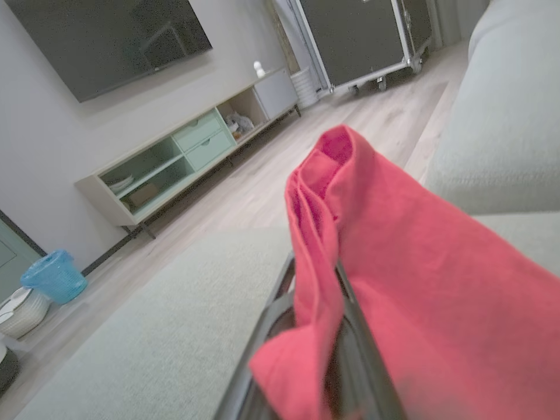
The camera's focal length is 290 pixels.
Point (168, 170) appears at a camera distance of 2.2 meters.
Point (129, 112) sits 2.2 meters from the camera.
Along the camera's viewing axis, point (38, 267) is 1.7 meters out.
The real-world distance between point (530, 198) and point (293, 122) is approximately 2.7 meters.
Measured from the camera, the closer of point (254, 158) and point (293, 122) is point (254, 158).
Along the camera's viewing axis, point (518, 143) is 0.4 meters out.
